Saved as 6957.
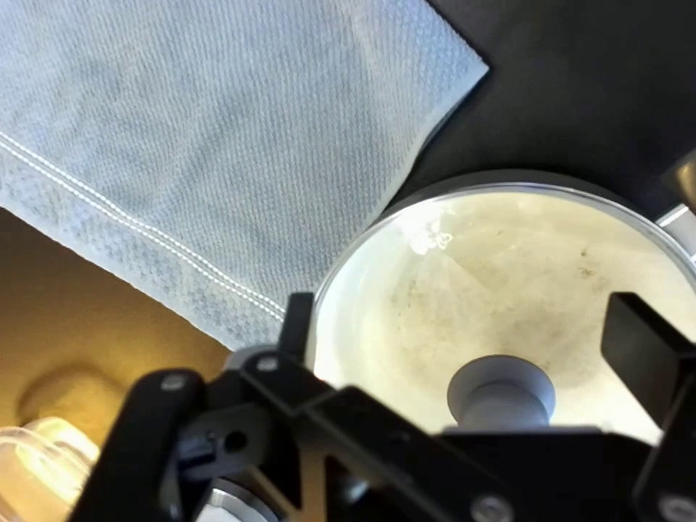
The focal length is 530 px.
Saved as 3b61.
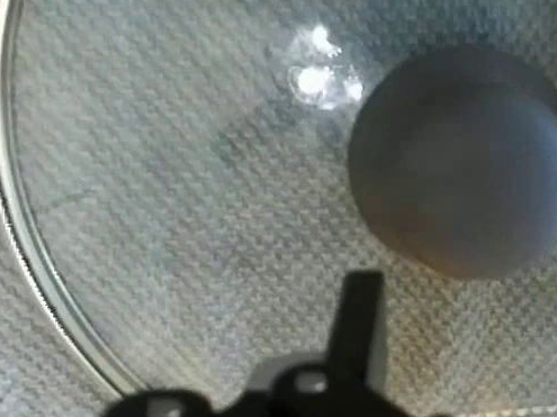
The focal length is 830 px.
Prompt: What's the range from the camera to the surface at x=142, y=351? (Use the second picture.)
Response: 282 mm.

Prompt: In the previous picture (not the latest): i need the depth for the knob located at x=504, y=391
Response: 308 mm.

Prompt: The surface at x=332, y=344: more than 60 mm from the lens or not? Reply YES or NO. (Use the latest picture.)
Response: YES.

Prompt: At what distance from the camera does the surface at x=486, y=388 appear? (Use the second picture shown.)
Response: 279 mm.

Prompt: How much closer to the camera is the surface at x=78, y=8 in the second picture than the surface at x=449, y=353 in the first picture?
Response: 193 mm.

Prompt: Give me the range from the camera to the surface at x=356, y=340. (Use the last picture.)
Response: 129 mm.

